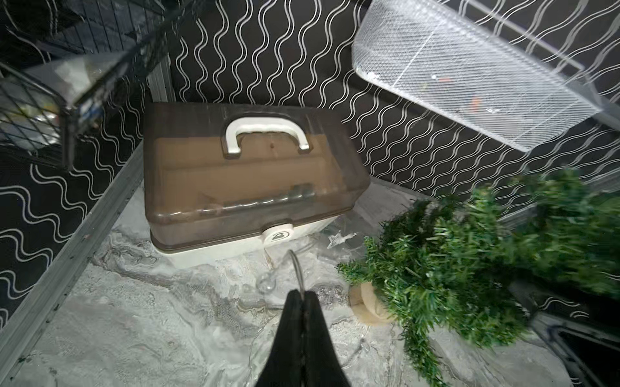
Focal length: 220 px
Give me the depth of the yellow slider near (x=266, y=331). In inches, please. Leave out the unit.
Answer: yellow slider not visible
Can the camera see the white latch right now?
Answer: yep
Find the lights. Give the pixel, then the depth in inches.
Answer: can't see any lights
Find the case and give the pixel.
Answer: (x=248, y=174)
